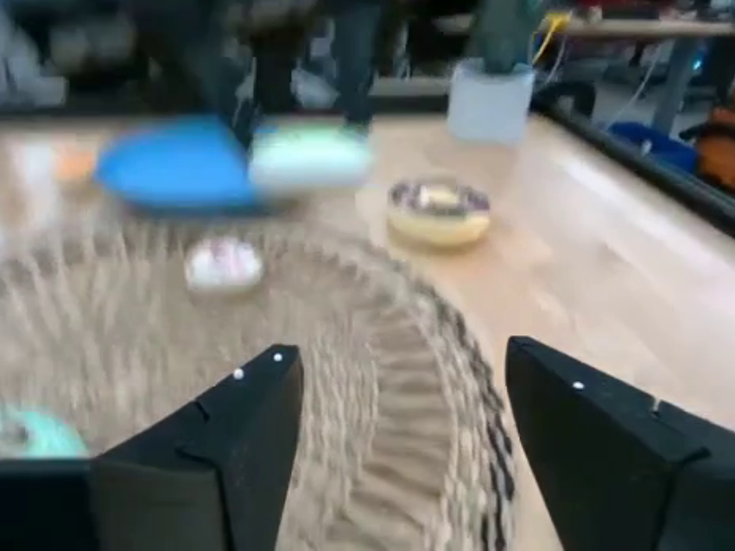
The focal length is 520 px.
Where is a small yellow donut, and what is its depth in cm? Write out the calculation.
Location: (437, 209)
Endpoints: (387, 214), (488, 214)
Size in the image = 488 − 387 = 101 px
Real size ≈ 7.7 cm
Depth = focal length × real size / size in the image = 520 × 7.7 / 101 = 39.6 cm
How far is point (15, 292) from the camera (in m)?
0.318
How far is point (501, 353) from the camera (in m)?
0.296
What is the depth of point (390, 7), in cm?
18.8
